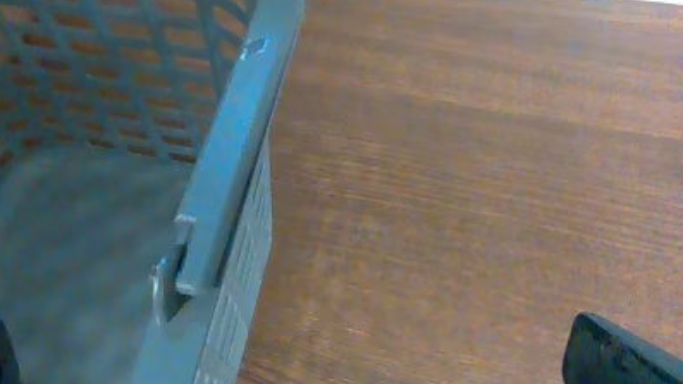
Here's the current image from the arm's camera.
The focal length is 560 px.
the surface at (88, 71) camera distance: 35.9 cm
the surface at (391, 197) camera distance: 46.5 cm
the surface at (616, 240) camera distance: 44.6 cm
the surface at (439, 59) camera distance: 52.2 cm
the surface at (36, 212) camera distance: 43.6 cm
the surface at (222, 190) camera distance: 16.2 cm
